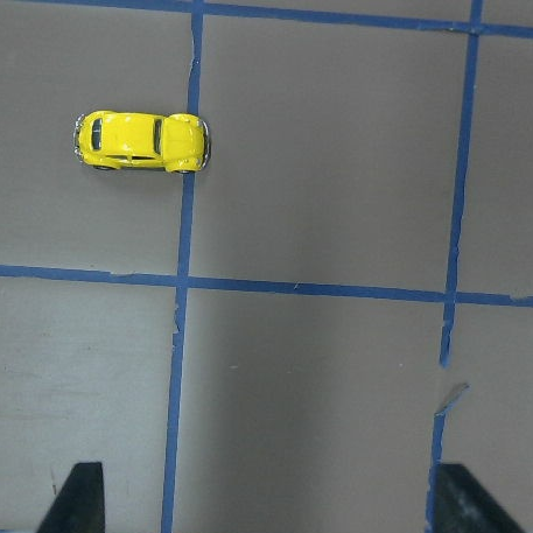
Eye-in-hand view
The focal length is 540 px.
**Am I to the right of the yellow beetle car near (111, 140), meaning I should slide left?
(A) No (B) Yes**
(B) Yes

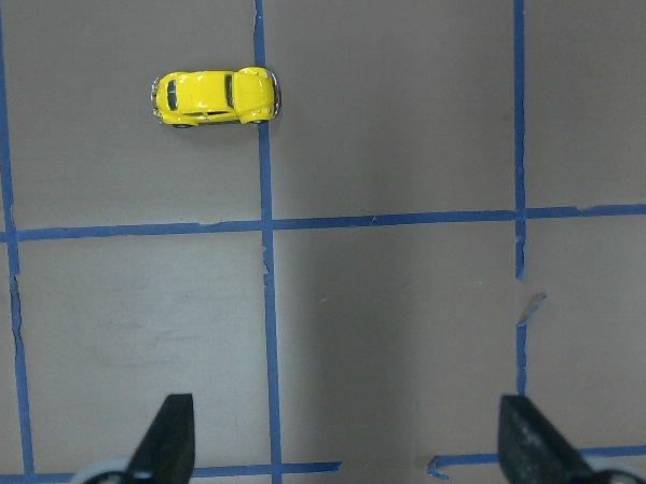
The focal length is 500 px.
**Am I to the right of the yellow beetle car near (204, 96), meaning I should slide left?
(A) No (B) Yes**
(B) Yes

